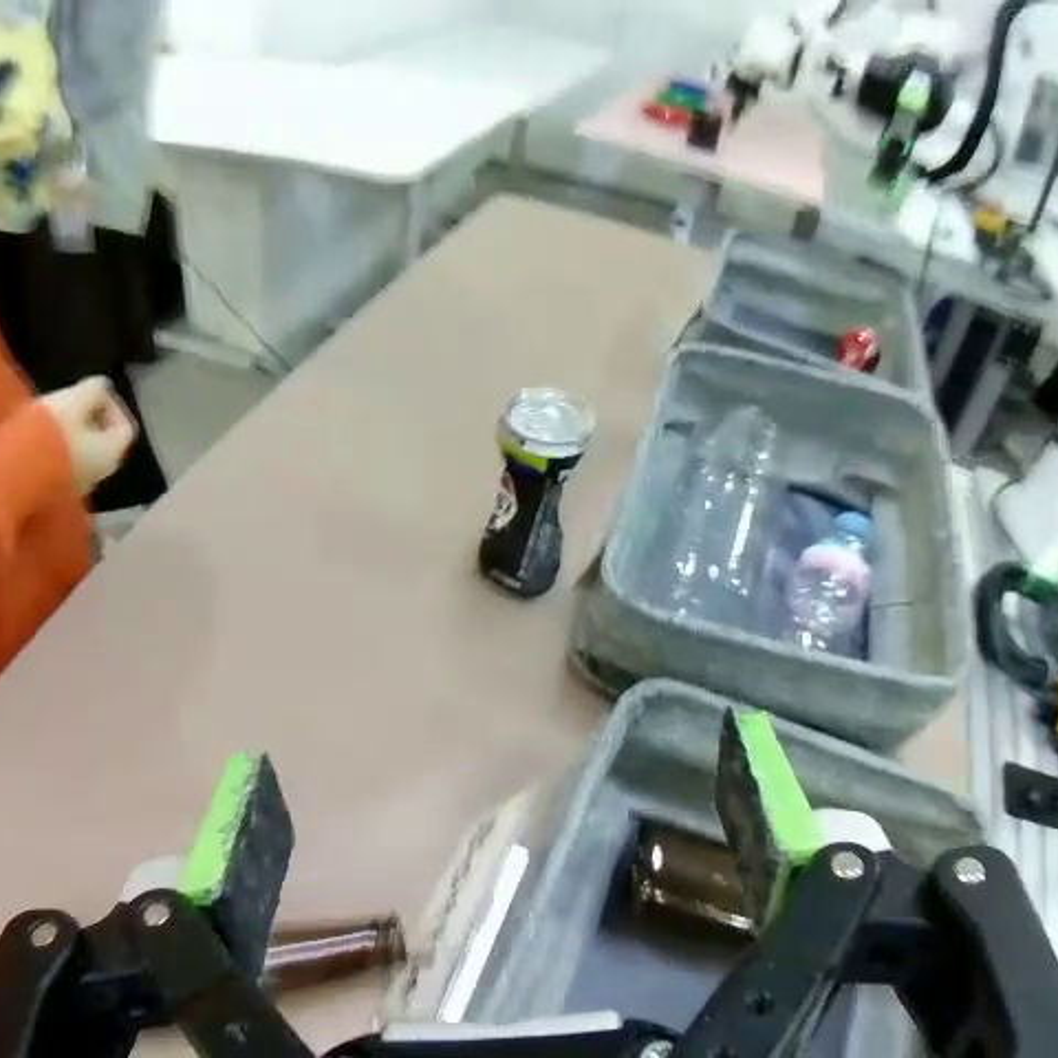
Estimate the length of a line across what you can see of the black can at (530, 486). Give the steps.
True span ≈ 13.1 cm
Endpoints: (507, 588), (553, 391)
Apparent span = √((553 − 507)² + (588 − 391)²) = 202 px
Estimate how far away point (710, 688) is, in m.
0.42
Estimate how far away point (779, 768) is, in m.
0.12
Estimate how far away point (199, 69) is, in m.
1.54
